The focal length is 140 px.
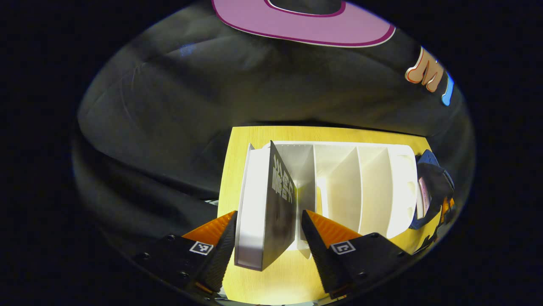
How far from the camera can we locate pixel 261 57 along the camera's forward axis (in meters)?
0.19

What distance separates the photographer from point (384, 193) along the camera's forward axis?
196mm

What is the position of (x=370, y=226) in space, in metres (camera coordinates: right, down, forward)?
(0.236, 0.194, 0.217)

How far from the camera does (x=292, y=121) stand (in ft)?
1.28

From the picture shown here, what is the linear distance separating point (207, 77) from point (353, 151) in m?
0.33

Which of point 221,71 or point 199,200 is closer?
point 221,71

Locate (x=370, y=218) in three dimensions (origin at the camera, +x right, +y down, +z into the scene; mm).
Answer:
(235, 170, 224)

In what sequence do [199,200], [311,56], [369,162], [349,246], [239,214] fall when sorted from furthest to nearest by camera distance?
[199,200] → [369,162] → [311,56] → [239,214] → [349,246]

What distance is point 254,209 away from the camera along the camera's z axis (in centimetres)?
10.7

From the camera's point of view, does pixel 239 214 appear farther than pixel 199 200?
No

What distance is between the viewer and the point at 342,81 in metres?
0.23

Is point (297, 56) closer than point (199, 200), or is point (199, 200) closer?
point (297, 56)

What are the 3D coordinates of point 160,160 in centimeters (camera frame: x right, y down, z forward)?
(-29.0, 1.3, 26.4)

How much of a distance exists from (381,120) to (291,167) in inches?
15.54

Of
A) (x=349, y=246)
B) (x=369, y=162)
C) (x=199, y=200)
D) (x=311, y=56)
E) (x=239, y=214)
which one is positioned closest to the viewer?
(x=349, y=246)

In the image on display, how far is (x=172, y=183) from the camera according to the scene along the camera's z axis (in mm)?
365

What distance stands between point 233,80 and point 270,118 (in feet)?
0.56

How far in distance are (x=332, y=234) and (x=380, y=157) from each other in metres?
0.24

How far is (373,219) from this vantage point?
212mm

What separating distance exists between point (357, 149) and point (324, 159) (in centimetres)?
7.2

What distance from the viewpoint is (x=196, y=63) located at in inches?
6.54

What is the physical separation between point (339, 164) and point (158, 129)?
41.1cm

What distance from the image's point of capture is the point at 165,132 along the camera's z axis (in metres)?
0.24
